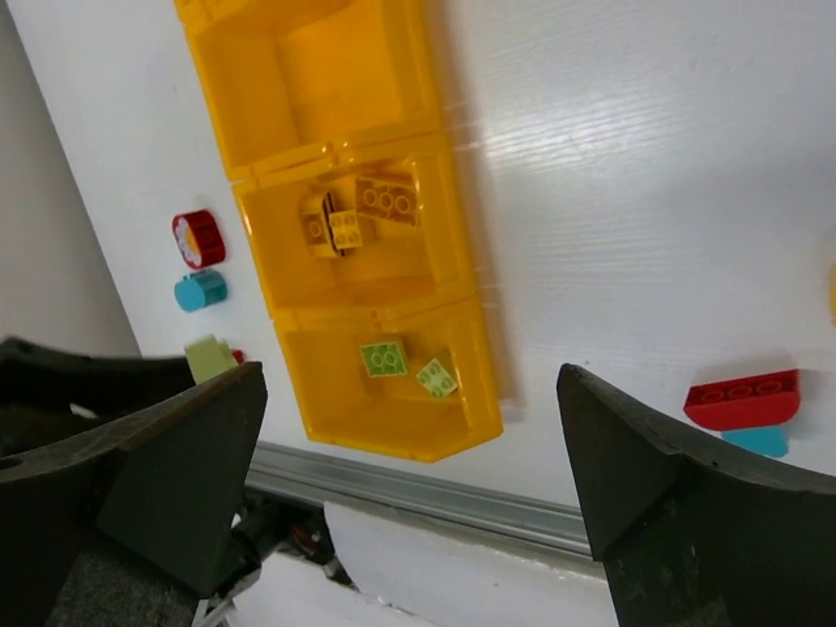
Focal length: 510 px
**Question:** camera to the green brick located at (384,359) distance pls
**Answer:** 46.8 centimetres

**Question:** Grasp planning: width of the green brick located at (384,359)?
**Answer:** 3.1 centimetres

